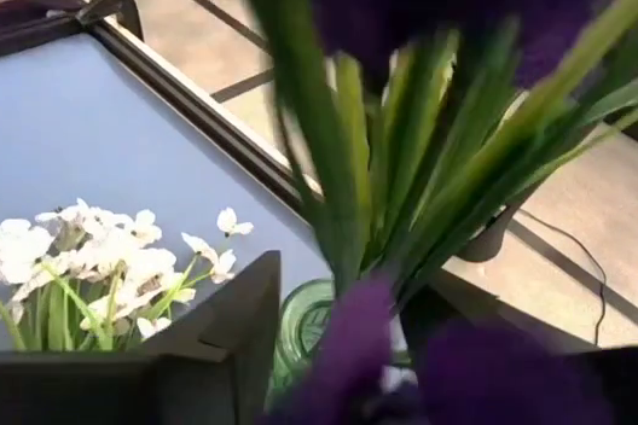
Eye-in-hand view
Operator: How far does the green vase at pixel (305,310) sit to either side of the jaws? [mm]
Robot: Something like 12 millimetres to the left.
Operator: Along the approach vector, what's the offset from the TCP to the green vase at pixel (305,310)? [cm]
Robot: The green vase at pixel (305,310) is 4.5 centimetres ahead.
